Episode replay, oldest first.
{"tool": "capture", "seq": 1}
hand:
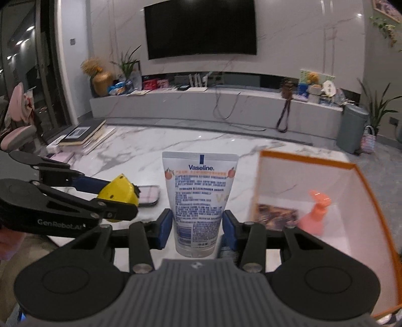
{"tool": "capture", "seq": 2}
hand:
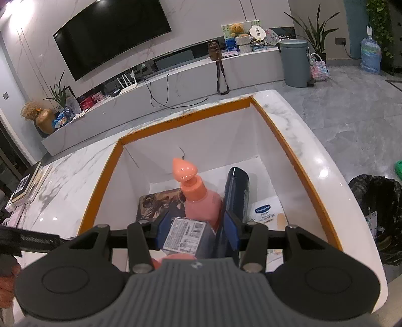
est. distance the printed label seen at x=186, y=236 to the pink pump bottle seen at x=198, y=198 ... 0.044 m.
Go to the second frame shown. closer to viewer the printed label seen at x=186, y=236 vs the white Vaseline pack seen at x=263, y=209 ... The printed label.
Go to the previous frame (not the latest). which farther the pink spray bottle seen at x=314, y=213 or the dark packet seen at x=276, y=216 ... The dark packet.
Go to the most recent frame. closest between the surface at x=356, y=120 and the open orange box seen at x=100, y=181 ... The open orange box seen at x=100, y=181.
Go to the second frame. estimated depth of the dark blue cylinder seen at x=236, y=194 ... 0.227 m.
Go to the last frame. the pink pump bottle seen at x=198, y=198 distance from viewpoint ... 0.209 m.
